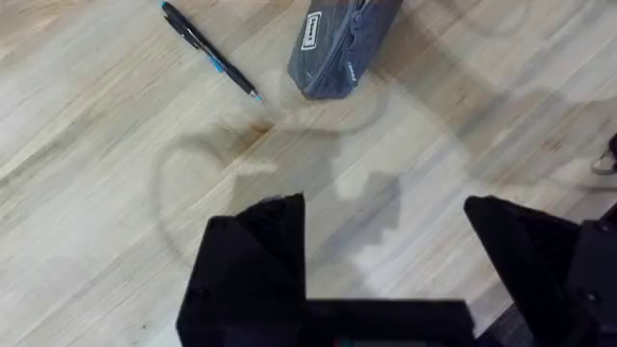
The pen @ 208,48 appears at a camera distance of 376 mm.
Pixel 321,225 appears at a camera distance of 405 mm.
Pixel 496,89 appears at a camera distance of 431 mm.
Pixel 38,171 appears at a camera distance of 364 mm.
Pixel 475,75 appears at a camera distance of 427 mm.
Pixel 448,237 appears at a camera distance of 427 mm.
